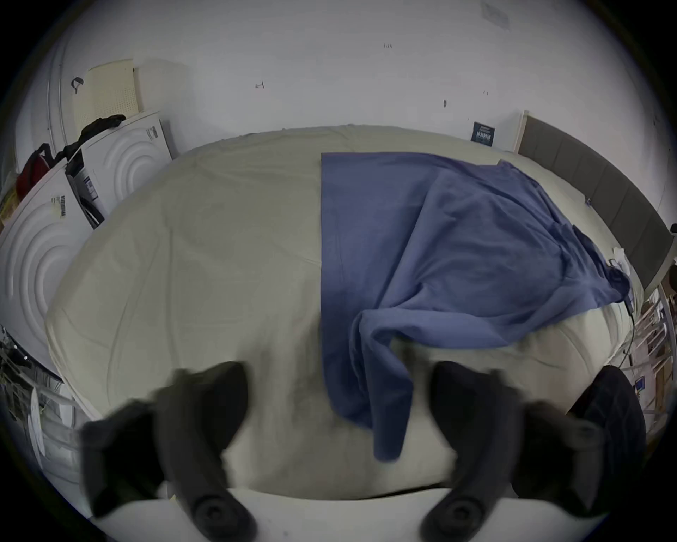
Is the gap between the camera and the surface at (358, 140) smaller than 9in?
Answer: no
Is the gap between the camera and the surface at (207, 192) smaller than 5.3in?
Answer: no
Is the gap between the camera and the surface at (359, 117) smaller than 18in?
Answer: no
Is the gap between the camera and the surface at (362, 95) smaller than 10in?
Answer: no
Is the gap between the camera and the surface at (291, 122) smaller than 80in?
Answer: yes
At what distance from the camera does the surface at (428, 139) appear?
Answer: 568mm
